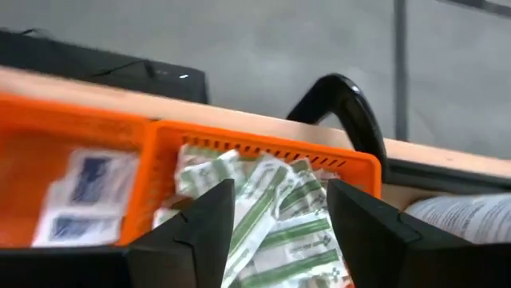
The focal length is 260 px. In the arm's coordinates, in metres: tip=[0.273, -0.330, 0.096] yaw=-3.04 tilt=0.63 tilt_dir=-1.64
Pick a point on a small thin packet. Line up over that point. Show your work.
Small thin packet: at (200, 177)
Where the gripper would land: (265, 196)
Offset right in the image ≈ -0.040 m
Offset up in the image ≈ 0.012 m
Image right, in the arm's axes = (cos(yaw), sin(yaw)) = (cos(-3.04), sin(-3.04)) = (-0.995, -0.101)
Image up, in the arm's axes = (-sin(yaw), cos(yaw)) = (0.101, -0.995)
Move = offset right × image right + offset up × image up = -0.040 × (-0.995, -0.101) + 0.012 × (0.101, -0.995) = (0.041, -0.008) m
Goal = tip + move = (0.273, -0.330) + (0.041, -0.008) = (0.314, -0.338) m
Distance to move = √(0.041² + (-0.008)²) = 0.042 m
Already lined up (within 0.02 m)? 0.042 ≥ 0.02, so no
